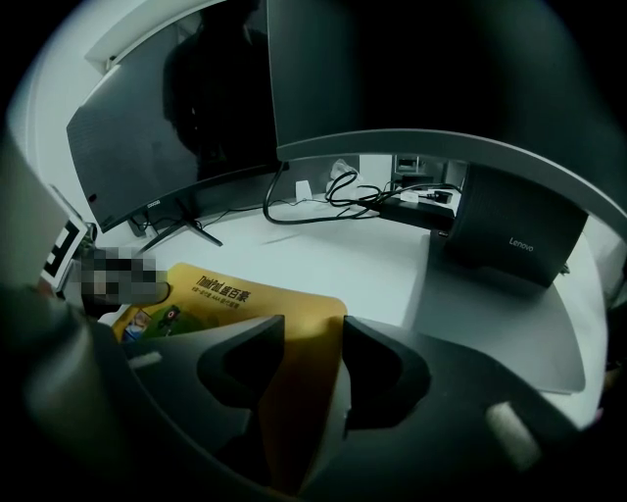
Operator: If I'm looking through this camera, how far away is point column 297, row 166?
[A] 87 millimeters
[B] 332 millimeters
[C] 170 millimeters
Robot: B
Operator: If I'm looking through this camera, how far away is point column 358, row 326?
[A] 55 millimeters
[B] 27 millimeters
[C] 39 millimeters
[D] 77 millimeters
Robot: D
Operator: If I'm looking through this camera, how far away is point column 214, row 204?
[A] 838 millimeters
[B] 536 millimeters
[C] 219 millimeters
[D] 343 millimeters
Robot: D
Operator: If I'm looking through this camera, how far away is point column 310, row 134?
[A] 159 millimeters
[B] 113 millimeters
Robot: B
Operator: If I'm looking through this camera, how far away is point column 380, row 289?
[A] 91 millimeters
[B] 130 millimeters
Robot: B
